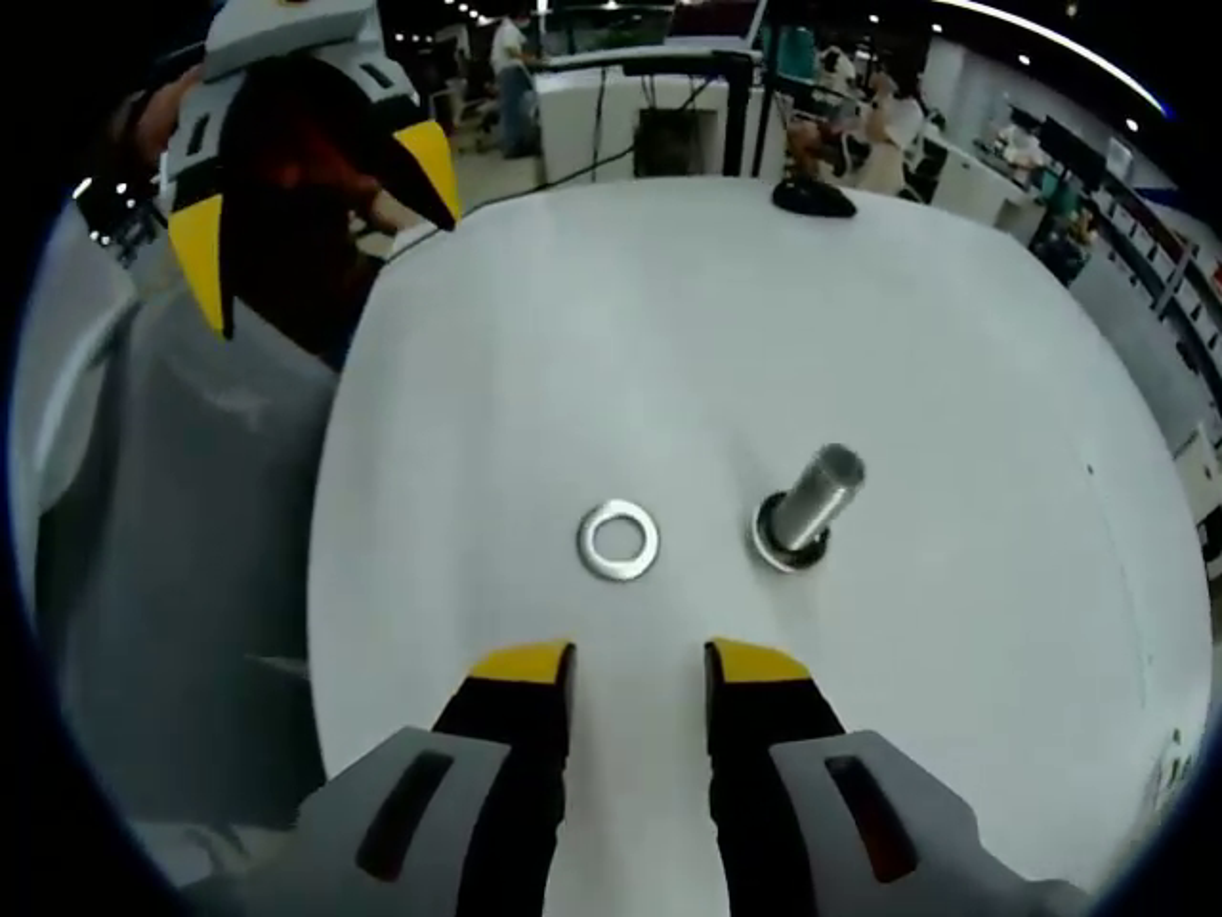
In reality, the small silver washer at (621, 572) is 3.5 centimetres wide.
